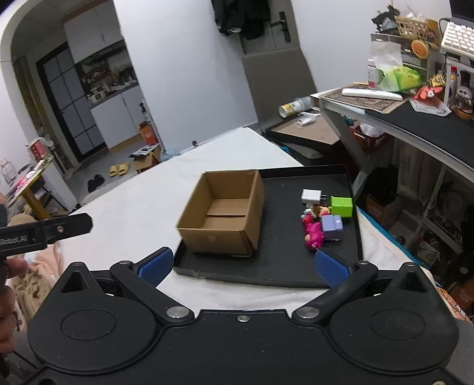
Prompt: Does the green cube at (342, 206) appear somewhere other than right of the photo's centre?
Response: no

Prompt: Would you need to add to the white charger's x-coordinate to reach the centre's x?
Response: no

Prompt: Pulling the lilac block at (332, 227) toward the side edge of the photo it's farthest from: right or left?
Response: left

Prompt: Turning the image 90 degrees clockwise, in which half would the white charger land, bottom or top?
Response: bottom

